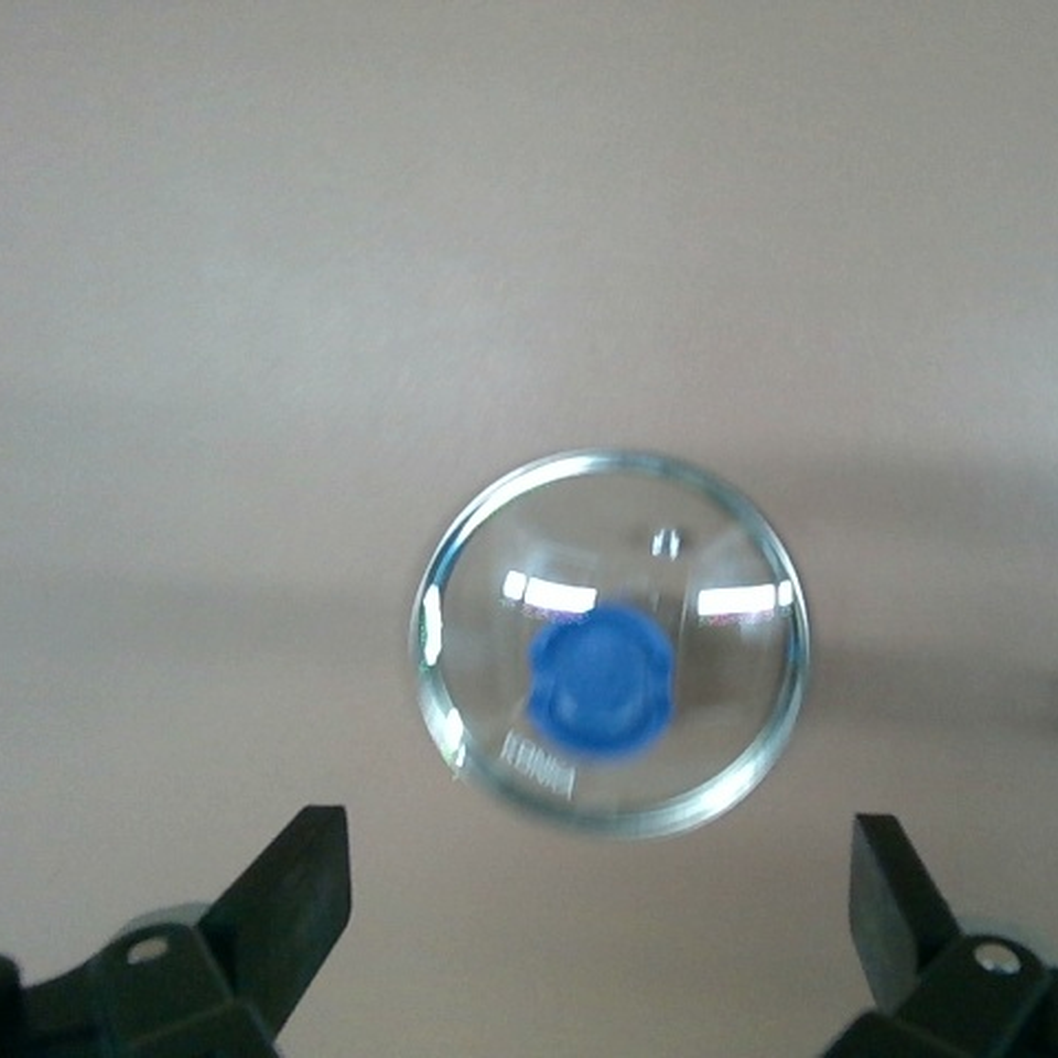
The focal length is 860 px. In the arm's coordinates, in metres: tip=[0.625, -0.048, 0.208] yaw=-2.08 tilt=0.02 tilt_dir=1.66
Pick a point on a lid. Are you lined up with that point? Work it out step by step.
Lid: pixel (611, 629)
Where the gripper would land: (633, 663)
Error right in the picture ≈ -0.008 m
Error up in the picture ≈ 0.013 m
Picture right, in the arm's axes = (cos(yaw), sin(yaw)) = (cos(-2.08), sin(-2.08)) = (-0.487, -0.873)
Picture up, in the arm's axes = (-sin(yaw), cos(yaw)) = (0.873, -0.487)
Move = error right × picture right + error up × picture up = -0.008 × (-0.487, -0.873) + 0.013 × (0.873, -0.487) = (0.015, 0.001) m
Goal = tip + move = (0.625, -0.048) + (0.015, 0.001) = (0.640, -0.047) m
Length of the move = √(0.015² + 0.001²) = 0.015 m
Lined up (within 0.02 m)? 0.015 < 0.02, so yes
